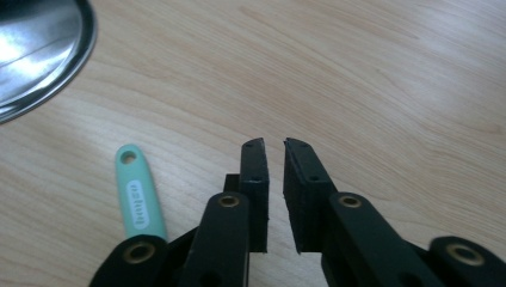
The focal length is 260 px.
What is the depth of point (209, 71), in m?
0.18
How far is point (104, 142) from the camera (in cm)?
14.5
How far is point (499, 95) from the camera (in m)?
0.20
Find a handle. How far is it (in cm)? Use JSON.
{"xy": [139, 194], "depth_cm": 12.9}
